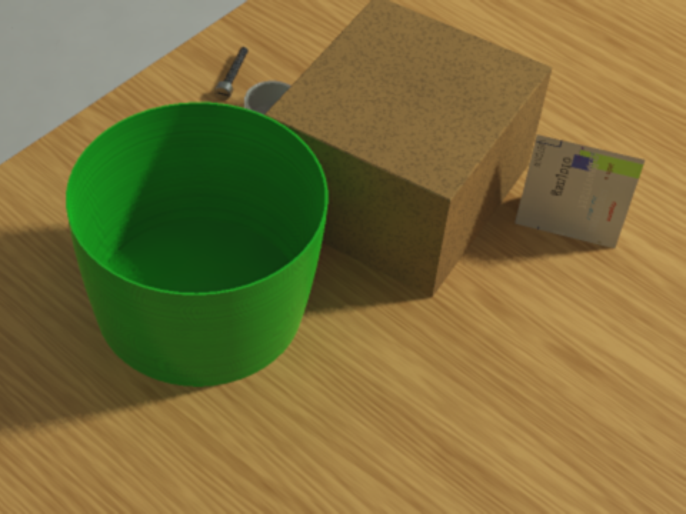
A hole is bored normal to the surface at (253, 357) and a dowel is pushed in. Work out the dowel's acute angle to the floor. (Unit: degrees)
8
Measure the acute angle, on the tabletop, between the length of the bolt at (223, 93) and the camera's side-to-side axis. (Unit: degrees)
74
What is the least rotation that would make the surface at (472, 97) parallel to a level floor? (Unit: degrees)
0
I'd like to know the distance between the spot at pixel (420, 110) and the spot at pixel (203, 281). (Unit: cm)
16
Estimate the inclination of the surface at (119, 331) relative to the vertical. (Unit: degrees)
7
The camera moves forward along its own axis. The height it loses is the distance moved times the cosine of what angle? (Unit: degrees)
40
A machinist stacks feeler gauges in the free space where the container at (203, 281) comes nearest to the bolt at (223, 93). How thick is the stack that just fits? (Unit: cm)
10
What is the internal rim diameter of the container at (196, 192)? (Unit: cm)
13
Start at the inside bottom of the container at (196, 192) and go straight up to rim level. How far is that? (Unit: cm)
9
